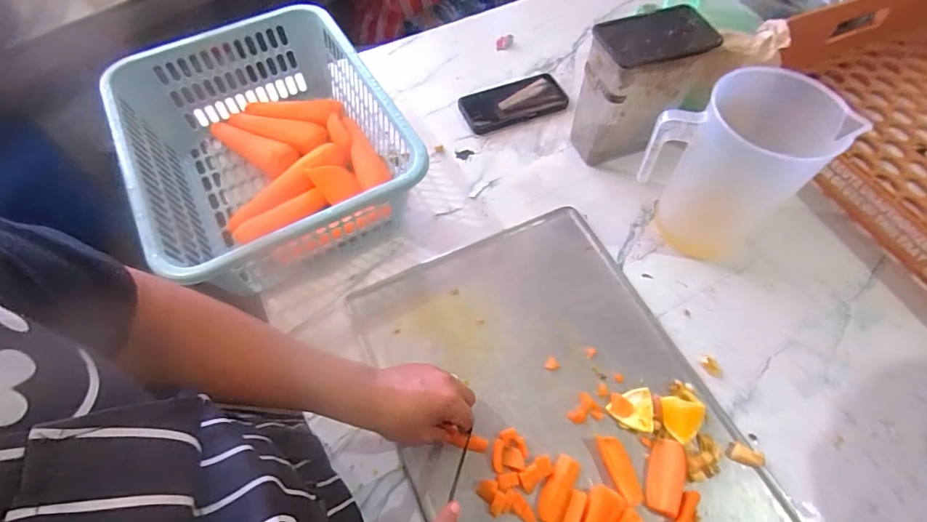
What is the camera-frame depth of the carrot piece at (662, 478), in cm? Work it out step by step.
Opposite edges: (670, 439), (661, 515)
Actual size across the view ≈ 7.7 cm
Size in the image = sqrt((670 - 661)^2 + (515 - 439)^2) = 77 px
Focal length ≈ 460 px
Distance = focal length * actual size / size in the image = 460 * 7.7 / 77 = 46.0 cm
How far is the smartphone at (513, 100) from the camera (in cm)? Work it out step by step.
Opposite edges: (464, 119), (562, 88)
Actual size across the view ≈ 16.4 cm
Size in the image = sqrt((562 - 464)^2 + (119 - 88)^2) = 103 px
Distance = focal length * actual size / size in the image = 460 * 16.4 / 103 = 73.2 cm
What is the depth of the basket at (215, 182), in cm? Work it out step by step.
Opposite edges: (135, 225), (419, 136)
Actual size across the view ≈ 39.8 cm
Size in the image = sqrt((419 - 135)^2 + (225 - 136)^2) = 298 px
Distance = focal length * actual size / size in the image = 460 * 39.8 / 298 = 61.4 cm
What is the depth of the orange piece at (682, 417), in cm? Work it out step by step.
Opposite edges: (682, 398), (682, 444)
Actual size across the view ≈ 4.8 cm
Size in the image = 444 - 398 = 46 px
Distance = focal length * actual size / size in the image = 460 * 4.8 / 46 = 48.0 cm
